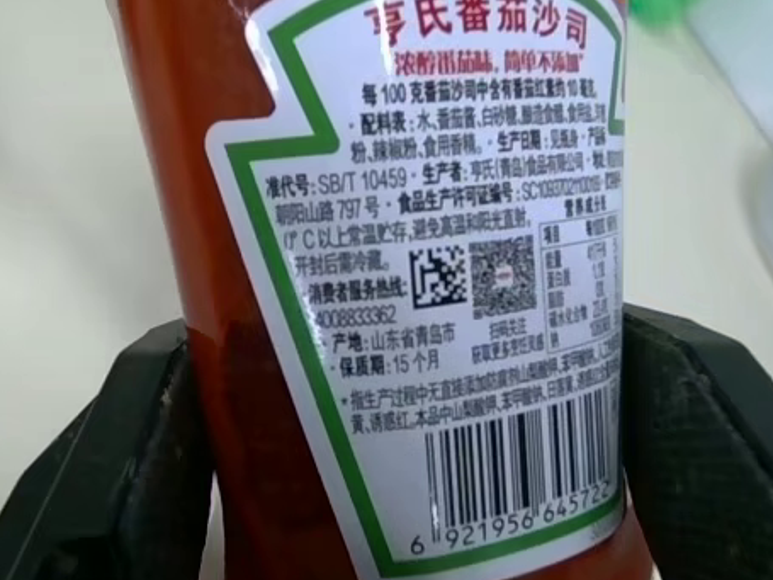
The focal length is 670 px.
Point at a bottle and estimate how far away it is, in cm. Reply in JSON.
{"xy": [374, 45], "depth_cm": 6.4}
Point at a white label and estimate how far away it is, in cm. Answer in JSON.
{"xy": [423, 198], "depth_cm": 6.5}
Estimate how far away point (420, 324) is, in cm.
6.6
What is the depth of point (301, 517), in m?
0.070
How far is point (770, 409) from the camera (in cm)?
6.5
